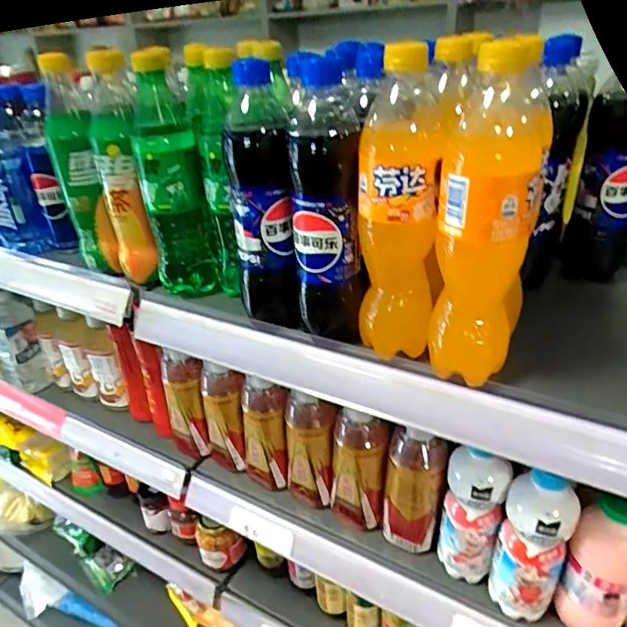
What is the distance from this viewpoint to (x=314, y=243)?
41.0 centimetres

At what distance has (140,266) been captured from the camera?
0.57 metres

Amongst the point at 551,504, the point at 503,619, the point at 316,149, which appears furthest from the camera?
the point at 503,619

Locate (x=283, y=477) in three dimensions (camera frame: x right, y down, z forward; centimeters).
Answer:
(-4.1, 22.6, 68.3)

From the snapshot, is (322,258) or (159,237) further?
(159,237)

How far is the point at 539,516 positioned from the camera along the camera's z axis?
45.0cm

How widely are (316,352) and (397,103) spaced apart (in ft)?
0.72

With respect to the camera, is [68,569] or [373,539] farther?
[68,569]

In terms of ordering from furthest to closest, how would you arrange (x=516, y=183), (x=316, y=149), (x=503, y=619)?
1. (x=503, y=619)
2. (x=316, y=149)
3. (x=516, y=183)

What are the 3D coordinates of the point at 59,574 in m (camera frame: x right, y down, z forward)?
(-0.642, 0.661, 1.259)

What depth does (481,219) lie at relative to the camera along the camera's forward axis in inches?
12.70

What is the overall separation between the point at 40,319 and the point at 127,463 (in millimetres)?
289

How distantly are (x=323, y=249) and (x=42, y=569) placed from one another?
131.8 cm

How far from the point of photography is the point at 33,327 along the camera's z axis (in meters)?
0.84

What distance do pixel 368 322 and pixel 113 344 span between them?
0.48m

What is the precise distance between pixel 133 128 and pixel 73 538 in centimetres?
112.0

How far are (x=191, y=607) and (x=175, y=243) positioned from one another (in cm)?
89.7

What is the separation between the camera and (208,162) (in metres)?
0.47

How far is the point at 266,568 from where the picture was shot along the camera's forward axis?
2.810ft

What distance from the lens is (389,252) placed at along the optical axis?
0.38 metres

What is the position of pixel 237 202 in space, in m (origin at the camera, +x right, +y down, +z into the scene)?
(-0.066, -0.096, 0.431)

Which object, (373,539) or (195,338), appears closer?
(195,338)

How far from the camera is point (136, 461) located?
75.1 cm
